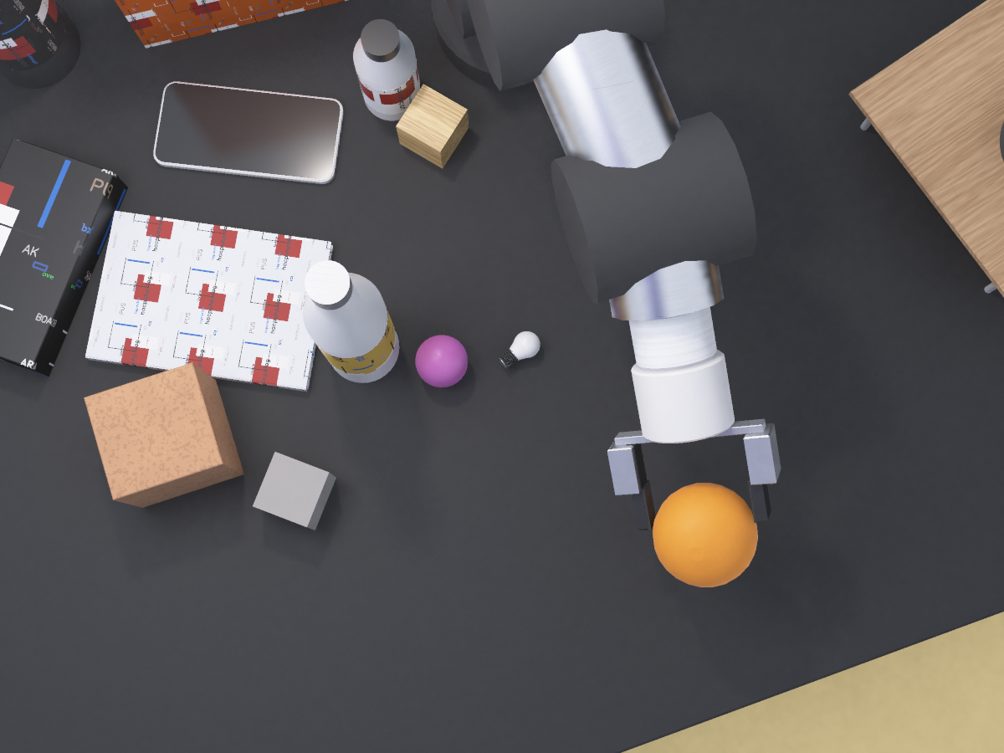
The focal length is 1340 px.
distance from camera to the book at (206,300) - 43.6 in.
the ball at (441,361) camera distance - 42.1 in.
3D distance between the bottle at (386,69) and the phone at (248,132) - 6.0 in.
